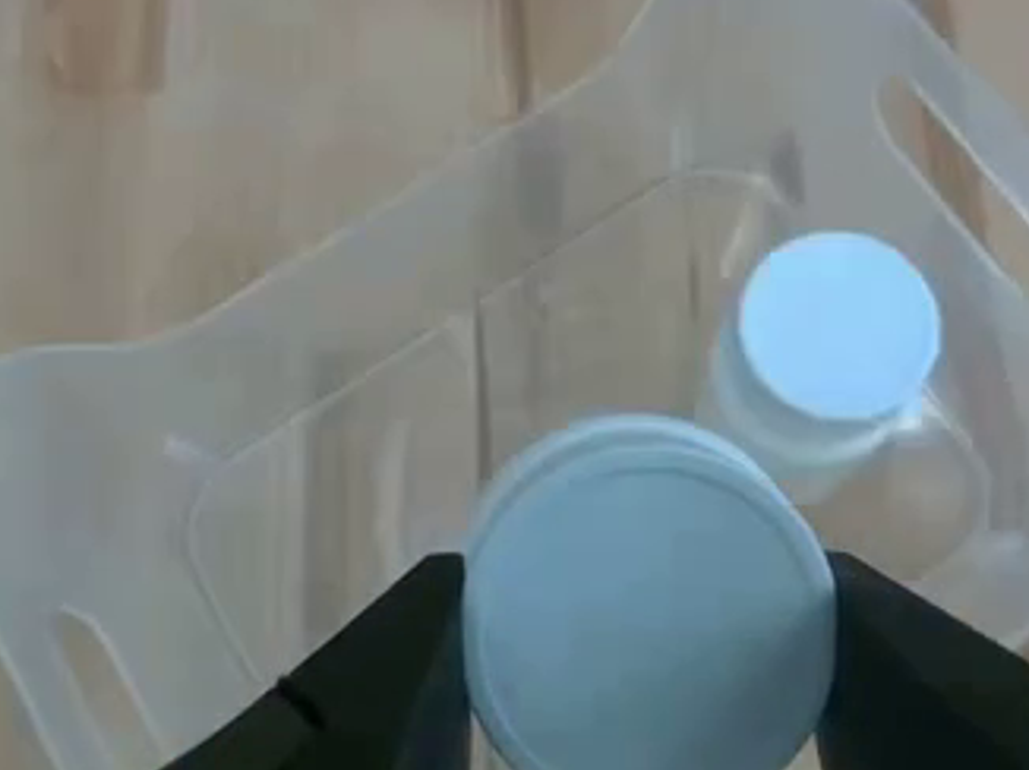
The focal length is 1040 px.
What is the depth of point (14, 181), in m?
0.287
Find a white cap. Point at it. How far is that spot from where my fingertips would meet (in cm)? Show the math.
Where the fingertips would meet: at (663, 615), depth ~ 10.9 cm
White cap: at (838, 310), depth ~ 18.6 cm
Ahead = object depth - fingertip depth = 18.6 - 10.9 = 7.7 cm
Right of the fingertips ~ 3.9 cm
Down from the fingertips ~ -4.2 cm
Distance = sqrt(ahead**2 + right**2 + down**2) = sqrt(7.7**2 + 3.9**2 + (-4.2)**2) = 9.6 cm
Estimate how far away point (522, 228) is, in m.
0.273
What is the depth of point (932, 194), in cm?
27.1
